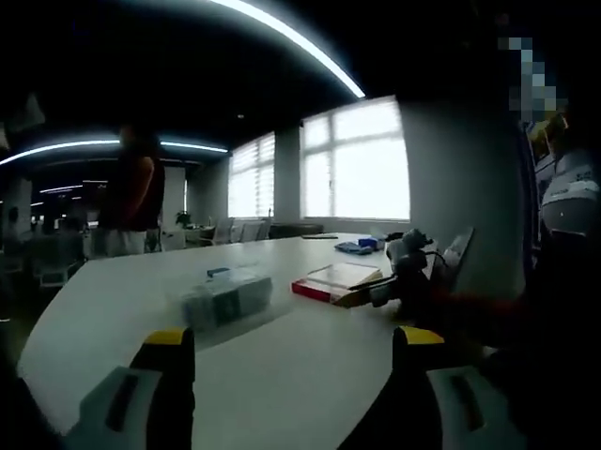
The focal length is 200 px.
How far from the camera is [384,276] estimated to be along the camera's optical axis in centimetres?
58.1

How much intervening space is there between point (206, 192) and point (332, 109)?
15.937 feet

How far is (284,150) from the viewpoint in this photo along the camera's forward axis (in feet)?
11.847

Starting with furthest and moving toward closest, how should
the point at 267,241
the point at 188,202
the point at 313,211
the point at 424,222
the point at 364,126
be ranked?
the point at 188,202 > the point at 313,211 > the point at 364,126 > the point at 424,222 > the point at 267,241

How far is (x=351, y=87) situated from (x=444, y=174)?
1574 millimetres

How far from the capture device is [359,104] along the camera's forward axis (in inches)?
97.74

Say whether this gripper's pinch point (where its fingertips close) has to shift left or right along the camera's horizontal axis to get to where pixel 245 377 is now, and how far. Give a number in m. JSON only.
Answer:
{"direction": "left", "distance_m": 0.058}

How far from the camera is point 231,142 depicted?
4.741m

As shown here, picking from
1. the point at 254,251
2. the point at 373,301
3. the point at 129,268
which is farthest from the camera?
the point at 254,251

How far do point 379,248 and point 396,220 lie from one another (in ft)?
5.000

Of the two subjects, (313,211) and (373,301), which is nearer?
(373,301)

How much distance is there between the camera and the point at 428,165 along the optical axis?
6.412 feet

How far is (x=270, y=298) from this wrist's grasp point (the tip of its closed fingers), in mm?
310

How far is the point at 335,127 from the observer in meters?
2.836

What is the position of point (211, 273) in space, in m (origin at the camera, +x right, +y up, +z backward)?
(-0.185, -0.077, -0.393)

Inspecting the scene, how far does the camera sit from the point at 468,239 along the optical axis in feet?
2.483

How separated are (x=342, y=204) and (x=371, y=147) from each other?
3.197 ft

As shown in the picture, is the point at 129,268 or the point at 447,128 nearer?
the point at 129,268

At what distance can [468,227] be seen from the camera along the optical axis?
167.7cm

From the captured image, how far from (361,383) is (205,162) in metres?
7.083

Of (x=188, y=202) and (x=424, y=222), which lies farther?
(x=188, y=202)

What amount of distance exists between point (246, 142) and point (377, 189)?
3.570 metres

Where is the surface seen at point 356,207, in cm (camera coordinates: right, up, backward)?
(84.0, 42.7, -275.6)

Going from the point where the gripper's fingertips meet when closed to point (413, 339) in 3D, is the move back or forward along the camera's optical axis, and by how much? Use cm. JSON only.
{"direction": "back", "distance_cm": 4.4}

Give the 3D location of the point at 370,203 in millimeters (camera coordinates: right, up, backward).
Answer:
(1004, 463, -2600)

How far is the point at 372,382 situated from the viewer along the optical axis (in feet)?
0.553

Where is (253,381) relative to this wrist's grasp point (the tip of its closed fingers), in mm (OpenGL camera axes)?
(-48, -112, -53)
